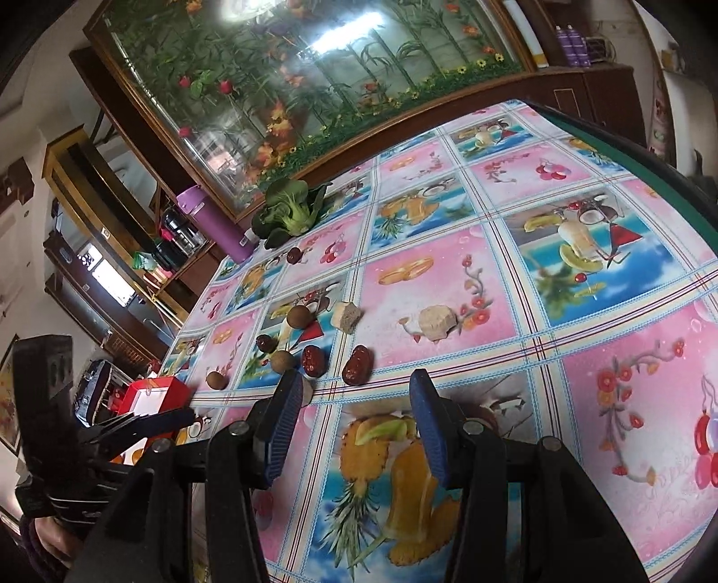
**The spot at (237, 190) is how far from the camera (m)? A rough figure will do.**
1.40 meters

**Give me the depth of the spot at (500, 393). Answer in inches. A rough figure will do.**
5 inches

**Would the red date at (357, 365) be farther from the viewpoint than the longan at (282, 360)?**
no

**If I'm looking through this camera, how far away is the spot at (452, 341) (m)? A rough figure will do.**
0.17 meters

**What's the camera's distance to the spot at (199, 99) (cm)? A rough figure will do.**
99 centimeters

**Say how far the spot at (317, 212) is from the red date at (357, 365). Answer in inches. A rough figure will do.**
15 inches

